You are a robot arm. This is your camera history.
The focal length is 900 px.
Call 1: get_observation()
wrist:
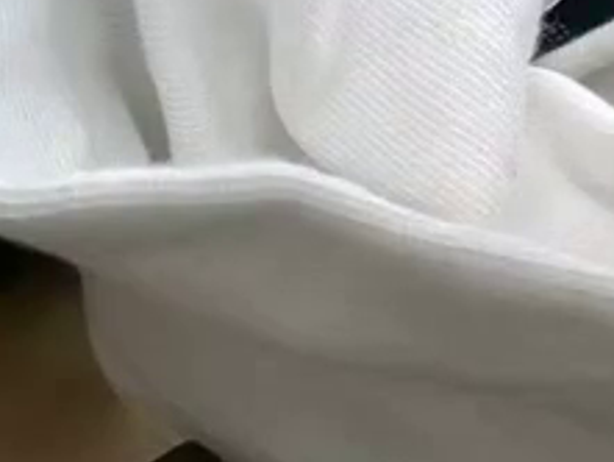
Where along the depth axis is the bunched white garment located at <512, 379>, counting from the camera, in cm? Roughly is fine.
7 cm
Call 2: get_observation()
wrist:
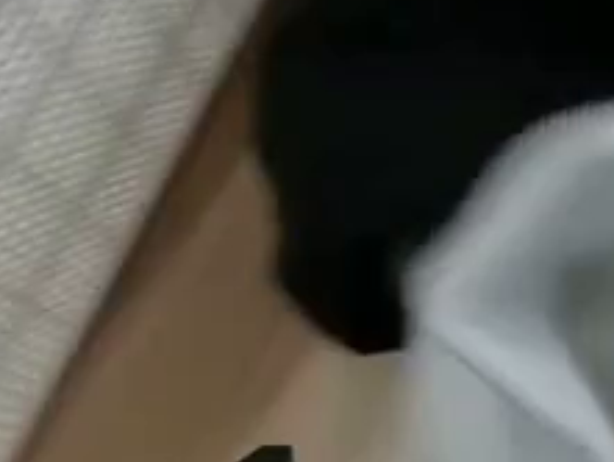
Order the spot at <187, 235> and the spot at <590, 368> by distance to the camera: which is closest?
The spot at <590, 368>
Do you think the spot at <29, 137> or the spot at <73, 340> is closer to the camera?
The spot at <29, 137>
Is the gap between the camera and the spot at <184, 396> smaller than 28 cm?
Yes
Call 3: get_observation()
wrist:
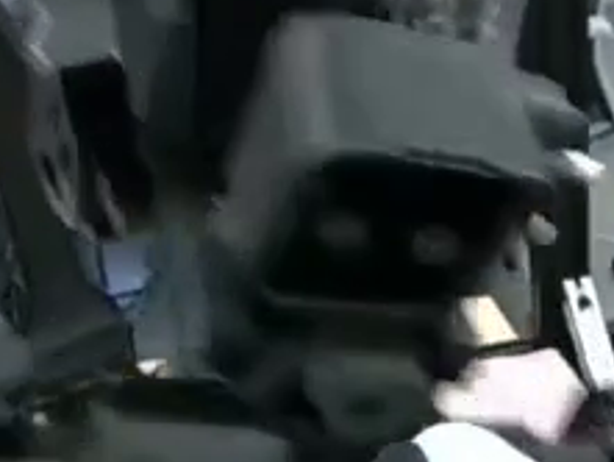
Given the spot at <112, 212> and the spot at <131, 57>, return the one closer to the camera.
The spot at <131, 57>
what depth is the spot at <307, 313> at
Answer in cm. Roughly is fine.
17 cm
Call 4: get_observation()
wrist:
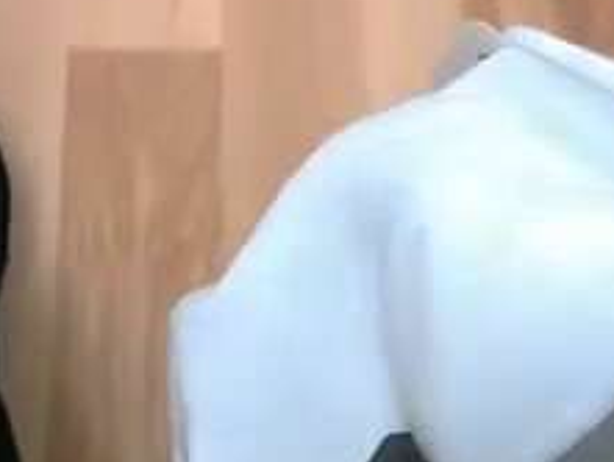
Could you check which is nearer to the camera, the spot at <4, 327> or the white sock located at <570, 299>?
The white sock located at <570, 299>
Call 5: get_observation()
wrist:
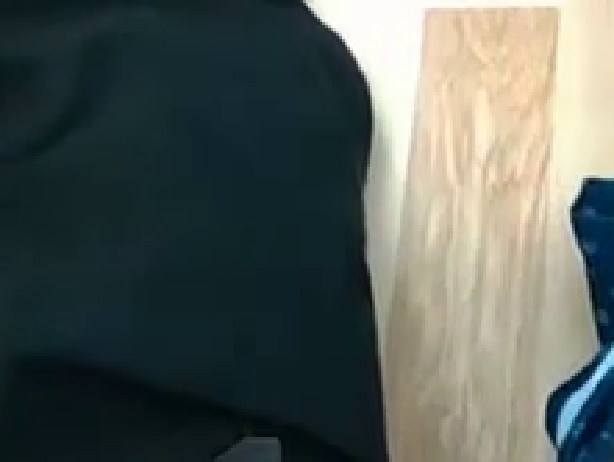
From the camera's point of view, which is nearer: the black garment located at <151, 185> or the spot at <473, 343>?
The black garment located at <151, 185>
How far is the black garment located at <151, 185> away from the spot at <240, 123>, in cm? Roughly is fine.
4 cm
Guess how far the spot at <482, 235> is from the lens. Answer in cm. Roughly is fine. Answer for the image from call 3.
16 cm
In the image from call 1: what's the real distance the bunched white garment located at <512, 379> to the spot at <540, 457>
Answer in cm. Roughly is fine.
1 cm
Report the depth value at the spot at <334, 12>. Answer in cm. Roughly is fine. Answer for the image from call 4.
30 cm
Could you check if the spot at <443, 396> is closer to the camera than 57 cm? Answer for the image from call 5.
Yes
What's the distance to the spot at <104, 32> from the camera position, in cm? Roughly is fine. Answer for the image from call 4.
29 cm
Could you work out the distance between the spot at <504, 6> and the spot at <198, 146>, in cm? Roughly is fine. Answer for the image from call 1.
3 cm
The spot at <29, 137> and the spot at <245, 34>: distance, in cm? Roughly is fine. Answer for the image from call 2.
8 cm
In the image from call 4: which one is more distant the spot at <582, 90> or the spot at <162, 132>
The spot at <162, 132>
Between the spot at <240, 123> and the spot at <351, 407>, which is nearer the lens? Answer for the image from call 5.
The spot at <351, 407>
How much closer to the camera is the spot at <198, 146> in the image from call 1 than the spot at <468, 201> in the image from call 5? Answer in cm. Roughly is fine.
22 cm
